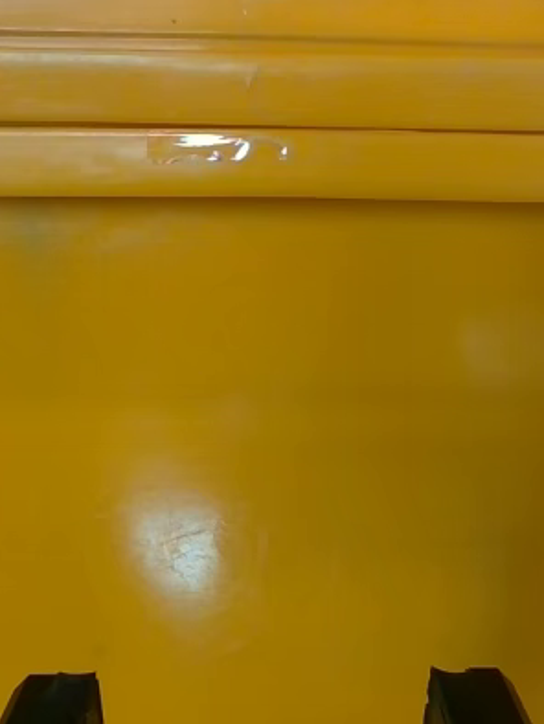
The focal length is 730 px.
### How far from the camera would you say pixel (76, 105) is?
15.7 cm

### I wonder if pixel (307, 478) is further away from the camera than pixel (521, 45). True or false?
True

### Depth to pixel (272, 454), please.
26.1 cm

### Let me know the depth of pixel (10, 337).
24.1 cm

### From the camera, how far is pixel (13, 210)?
22.5 cm

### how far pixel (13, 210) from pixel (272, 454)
12.0 cm

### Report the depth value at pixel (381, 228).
23.1 cm

